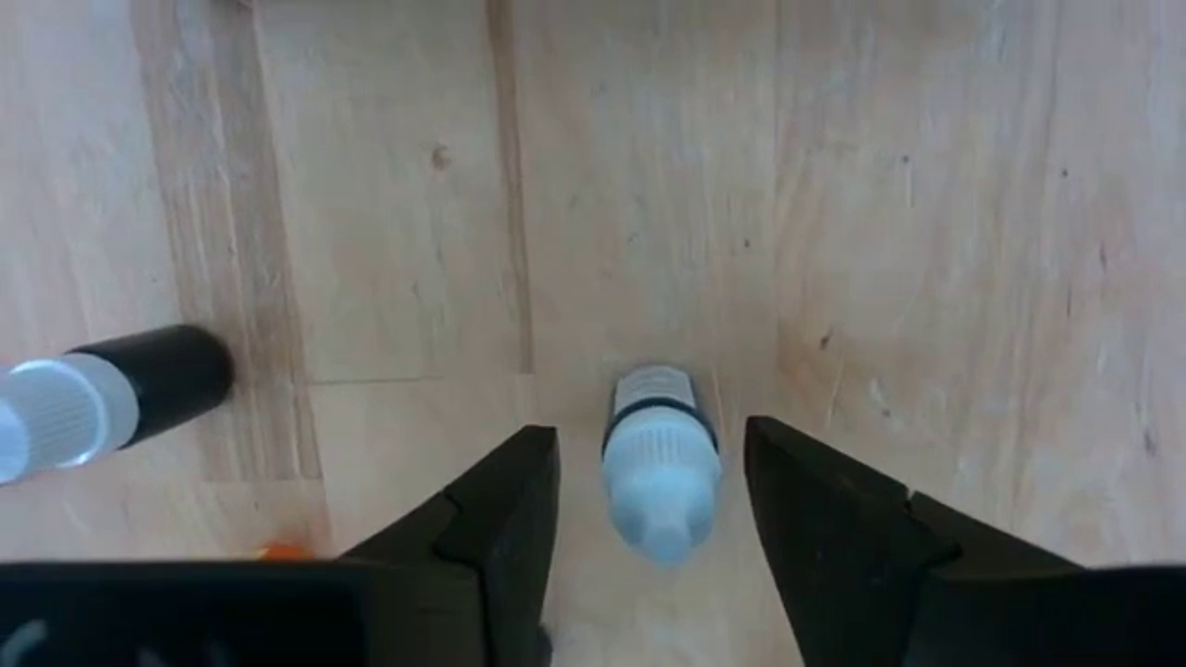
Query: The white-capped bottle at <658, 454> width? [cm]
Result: ~1.8 centimetres
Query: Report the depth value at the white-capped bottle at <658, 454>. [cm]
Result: ~8.6 centimetres
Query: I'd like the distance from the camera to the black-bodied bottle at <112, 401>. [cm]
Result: ~9.4 centimetres
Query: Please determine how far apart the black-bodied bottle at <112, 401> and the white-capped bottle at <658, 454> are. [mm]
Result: ~86 millimetres
